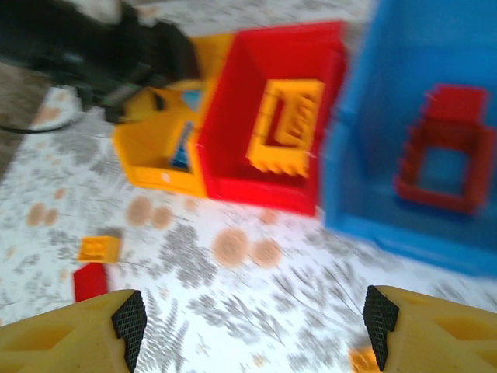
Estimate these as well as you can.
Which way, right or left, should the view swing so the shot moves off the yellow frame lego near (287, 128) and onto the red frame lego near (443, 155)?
right

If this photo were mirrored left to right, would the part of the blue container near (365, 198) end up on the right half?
no

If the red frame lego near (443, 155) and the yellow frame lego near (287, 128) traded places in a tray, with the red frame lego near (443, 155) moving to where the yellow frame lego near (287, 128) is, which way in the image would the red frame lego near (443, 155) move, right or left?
left

